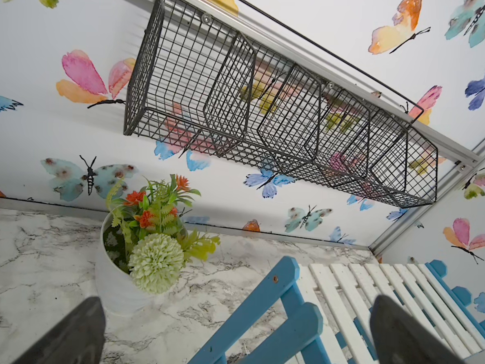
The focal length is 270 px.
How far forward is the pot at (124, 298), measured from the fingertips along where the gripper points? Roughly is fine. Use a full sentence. Along the gripper's pointing direction, the pot at (124, 298) lies ahead of the fingertips by 19 cm.
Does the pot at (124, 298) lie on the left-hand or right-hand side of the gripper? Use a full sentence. To center on the pot at (124, 298), the arm must translate left.
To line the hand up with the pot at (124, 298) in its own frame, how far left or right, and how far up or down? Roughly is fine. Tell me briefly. Move 15 cm left and 25 cm down.
